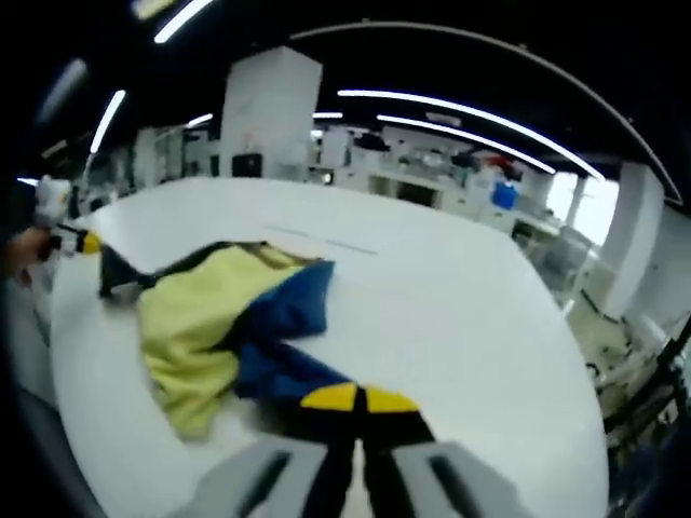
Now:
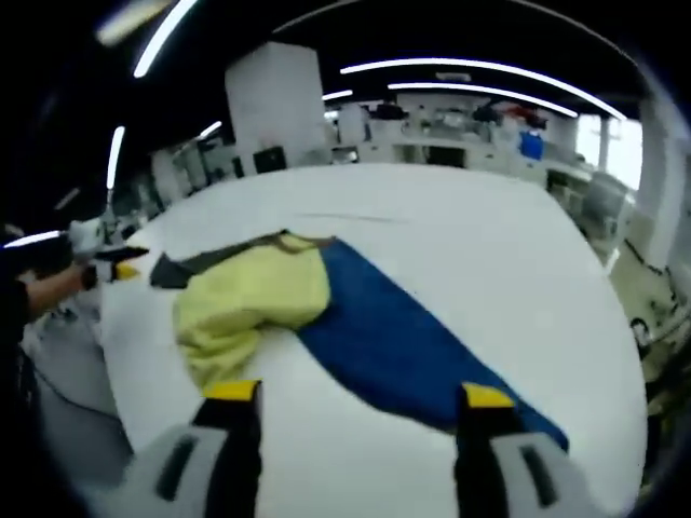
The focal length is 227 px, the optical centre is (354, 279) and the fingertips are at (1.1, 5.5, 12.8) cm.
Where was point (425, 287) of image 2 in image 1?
[391, 318]
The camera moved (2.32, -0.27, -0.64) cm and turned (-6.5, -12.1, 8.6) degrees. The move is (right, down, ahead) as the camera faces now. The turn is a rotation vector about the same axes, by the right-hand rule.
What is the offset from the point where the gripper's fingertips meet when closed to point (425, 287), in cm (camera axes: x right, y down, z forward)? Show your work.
In image 1: (391, 318)
Lens distortion: too large to triangulate
Depth by eye ≈ 27.8 cm
Right of the camera ≈ 9.0 cm
Down from the camera ≈ 1.0 cm
Offset = (right, down, depth) - fingertips = (9.0, 1.0, 27.8) - (1.1, 5.5, 12.8) = (7.9, -4.5, 15.0) cm
Would the fingertips close on that exact spot? no
